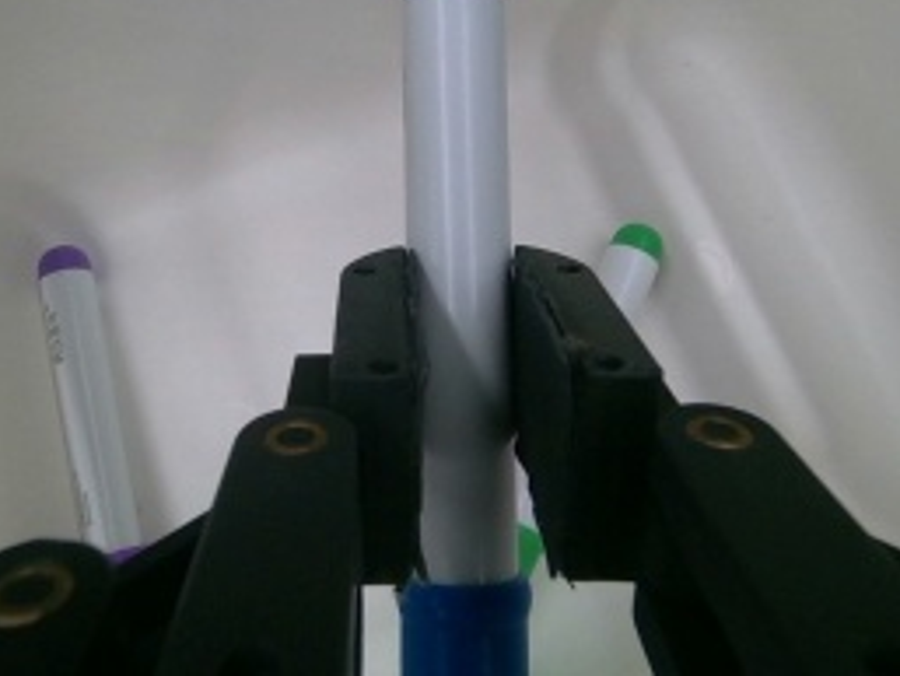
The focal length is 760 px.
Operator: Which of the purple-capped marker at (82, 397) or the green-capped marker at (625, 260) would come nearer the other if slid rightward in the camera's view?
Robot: the purple-capped marker
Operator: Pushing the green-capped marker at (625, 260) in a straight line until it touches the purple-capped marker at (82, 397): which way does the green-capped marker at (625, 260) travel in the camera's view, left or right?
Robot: left
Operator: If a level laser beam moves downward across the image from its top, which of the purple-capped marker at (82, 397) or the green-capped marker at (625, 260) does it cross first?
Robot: the green-capped marker
